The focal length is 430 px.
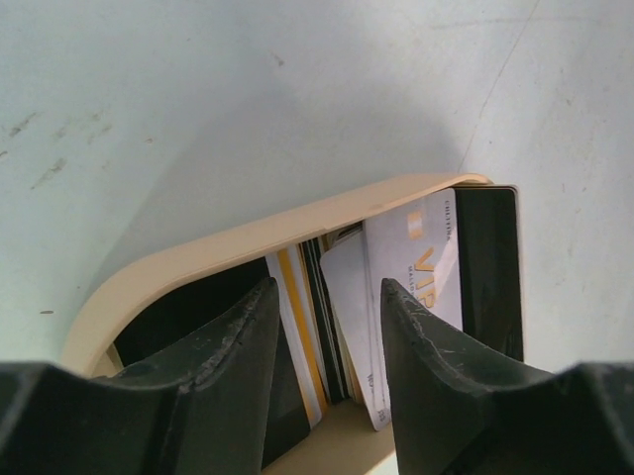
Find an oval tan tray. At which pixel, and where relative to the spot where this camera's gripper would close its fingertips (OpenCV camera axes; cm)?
(238, 241), offset (-2.9, -1.7, -1.3)

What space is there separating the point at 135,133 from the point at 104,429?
0.12 metres

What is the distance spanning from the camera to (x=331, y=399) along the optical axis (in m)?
0.18

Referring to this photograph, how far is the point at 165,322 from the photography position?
0.13m

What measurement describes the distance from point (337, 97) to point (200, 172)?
7.0 centimetres

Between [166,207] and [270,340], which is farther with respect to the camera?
[166,207]

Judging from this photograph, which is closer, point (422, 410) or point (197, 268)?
point (422, 410)

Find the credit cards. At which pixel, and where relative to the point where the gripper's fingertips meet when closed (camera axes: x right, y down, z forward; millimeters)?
(410, 267), offset (35, -6, 29)

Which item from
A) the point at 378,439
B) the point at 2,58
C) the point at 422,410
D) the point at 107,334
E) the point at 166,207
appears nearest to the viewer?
the point at 422,410

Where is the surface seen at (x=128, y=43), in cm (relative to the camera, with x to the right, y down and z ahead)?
(-5.9, -6.1, 13.5)

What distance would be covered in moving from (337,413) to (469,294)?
0.273 ft

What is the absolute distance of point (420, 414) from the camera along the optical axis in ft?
0.25

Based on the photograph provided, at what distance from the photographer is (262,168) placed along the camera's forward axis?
168 millimetres

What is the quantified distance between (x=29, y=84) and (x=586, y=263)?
402mm

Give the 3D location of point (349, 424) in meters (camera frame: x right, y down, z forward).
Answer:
(0.014, 0.080, 0.181)

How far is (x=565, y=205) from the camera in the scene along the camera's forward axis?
32.2 cm

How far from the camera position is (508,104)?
10.28 inches

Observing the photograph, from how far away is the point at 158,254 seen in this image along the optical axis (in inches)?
5.47

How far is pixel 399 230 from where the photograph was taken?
0.560 feet
